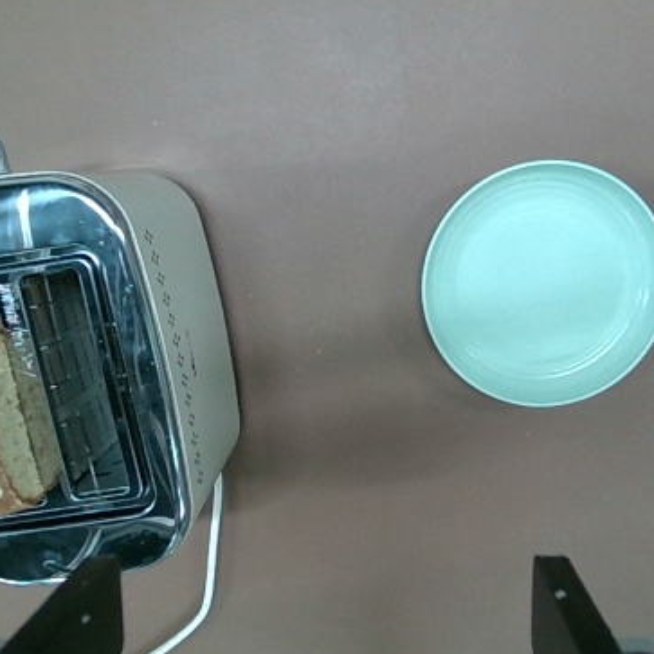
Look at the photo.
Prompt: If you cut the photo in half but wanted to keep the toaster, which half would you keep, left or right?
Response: left

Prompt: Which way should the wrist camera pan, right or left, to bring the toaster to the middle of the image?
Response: left

